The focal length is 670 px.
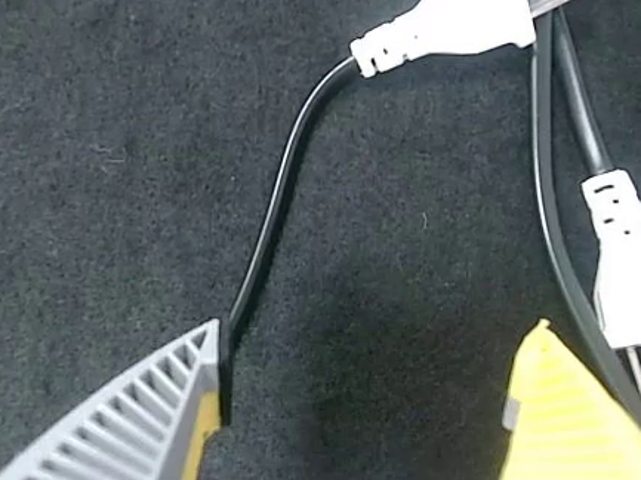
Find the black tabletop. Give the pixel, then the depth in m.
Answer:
[25, 111], 0.164 m

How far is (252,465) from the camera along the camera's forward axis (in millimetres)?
154

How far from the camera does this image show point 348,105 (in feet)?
0.538

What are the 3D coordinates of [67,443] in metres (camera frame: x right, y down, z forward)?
(-0.035, 0.028, 0.090)

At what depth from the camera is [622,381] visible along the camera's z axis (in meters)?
0.140

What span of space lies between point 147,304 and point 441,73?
9.0cm

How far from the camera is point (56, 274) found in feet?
0.521

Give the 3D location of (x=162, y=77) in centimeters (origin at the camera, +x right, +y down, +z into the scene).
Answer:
(-3.9, -4.0, 16.5)

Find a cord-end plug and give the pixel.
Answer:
(456, 15)

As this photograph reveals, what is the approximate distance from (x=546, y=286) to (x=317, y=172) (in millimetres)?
58

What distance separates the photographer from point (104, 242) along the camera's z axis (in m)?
0.160

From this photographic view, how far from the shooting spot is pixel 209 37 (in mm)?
166

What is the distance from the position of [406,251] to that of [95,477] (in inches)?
3.67

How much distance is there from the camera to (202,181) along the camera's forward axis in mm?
162

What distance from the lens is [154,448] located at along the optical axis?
0.091m

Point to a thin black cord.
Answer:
(273, 221)
